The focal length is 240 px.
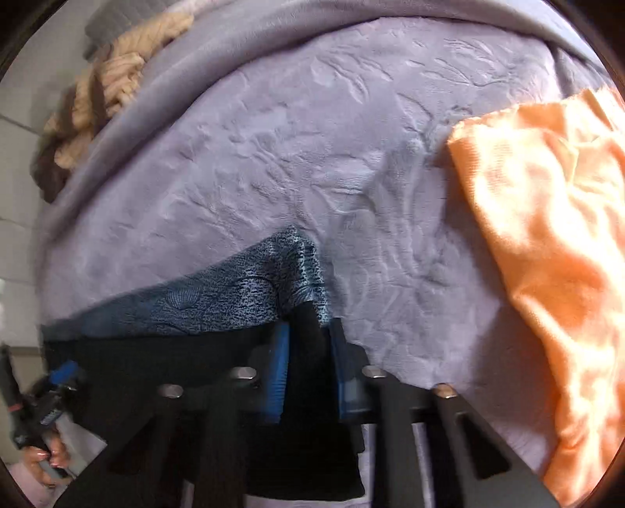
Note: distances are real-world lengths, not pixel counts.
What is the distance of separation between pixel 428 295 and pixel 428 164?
74mm

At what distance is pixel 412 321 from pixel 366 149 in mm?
101

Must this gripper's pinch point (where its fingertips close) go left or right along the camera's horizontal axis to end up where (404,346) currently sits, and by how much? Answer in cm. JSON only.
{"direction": "right", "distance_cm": 4.9}

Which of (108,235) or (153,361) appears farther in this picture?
(108,235)

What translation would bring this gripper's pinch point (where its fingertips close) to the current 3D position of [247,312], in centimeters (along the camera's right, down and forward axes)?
(-3.7, -0.9, 0.6)

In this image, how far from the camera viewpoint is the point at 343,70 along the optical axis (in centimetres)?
13.7

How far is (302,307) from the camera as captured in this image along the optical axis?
0.121m

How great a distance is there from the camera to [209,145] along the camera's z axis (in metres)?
0.160

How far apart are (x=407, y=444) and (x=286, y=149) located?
0.160m

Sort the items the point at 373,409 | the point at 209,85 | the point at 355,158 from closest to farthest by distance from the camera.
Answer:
the point at 373,409, the point at 355,158, the point at 209,85

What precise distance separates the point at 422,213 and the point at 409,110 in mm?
73

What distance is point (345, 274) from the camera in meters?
0.128

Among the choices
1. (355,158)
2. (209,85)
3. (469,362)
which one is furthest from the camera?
(209,85)

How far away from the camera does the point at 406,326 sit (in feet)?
0.376

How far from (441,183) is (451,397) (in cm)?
10.8

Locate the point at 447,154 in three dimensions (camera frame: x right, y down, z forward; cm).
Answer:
(8.2, -6.6, 11.5)

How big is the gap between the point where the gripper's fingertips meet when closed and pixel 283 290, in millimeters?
27

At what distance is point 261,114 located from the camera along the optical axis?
0.492 feet

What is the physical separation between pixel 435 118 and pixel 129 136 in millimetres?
307

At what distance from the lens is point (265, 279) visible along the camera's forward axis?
0.443 feet

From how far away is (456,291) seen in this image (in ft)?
0.351

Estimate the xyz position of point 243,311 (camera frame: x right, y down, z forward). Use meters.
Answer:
(-0.038, 0.027, 0.136)

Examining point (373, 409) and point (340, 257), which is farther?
point (340, 257)

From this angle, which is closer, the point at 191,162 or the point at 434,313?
the point at 434,313

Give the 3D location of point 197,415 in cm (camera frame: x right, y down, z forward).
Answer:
(-3.6, 4.9, 6.1)

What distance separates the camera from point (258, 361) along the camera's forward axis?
0.086m

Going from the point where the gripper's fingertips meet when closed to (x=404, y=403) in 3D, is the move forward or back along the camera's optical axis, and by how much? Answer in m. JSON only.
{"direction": "back", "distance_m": 0.067}
